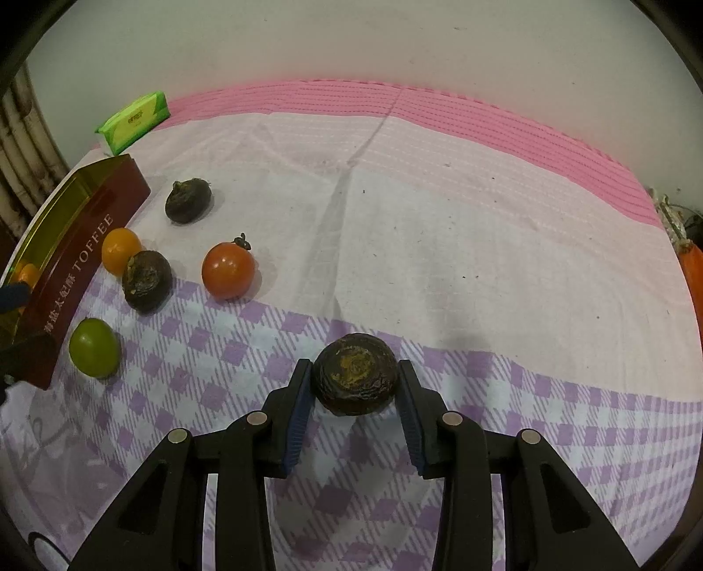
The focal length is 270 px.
[request] To reach the dark wrinkled fruit at <355, 371> in this image, which way should the dark round fruit at <147, 278> go vertically?
[reply] down
[request] In this photo, which way must the dark wrinkled fruit at <355, 371> travel vertically to reach the red tomato at <228, 264>: up or down?
[reply] up
[request] The dark round fruit at <147, 278> is the destination. Which way should the dark wrinkled fruit at <355, 371> be pushed: left or right?
[reply] left
